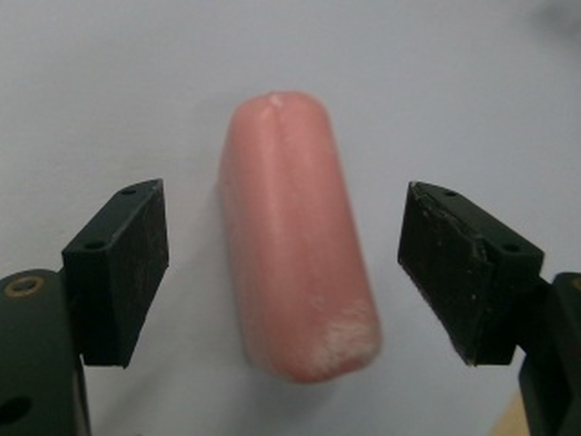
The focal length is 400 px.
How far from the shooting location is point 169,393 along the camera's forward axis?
129 millimetres

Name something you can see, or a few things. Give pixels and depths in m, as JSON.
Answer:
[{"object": "sausage", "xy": [293, 238], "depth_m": 0.098}]

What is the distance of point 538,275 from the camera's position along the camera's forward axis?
75 mm

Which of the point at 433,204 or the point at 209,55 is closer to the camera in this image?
the point at 433,204

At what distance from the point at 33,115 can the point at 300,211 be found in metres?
0.116

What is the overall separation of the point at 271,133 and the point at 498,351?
0.071 m

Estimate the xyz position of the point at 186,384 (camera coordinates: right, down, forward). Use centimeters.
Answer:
(-3.6, 5.6, 13.1)

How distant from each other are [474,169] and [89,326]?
170mm

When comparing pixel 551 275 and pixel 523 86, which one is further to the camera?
pixel 523 86

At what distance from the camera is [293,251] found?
9.7 cm

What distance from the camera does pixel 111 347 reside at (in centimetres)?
7.5

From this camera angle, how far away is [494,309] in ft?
0.255

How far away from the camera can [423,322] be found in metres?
0.158

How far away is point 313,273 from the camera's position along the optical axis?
9.6 centimetres

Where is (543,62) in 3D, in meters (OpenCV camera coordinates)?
(0.131, -0.081, 0.215)

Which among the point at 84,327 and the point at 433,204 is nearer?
the point at 84,327

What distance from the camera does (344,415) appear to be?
14.1 cm

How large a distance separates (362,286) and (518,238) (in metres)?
0.035
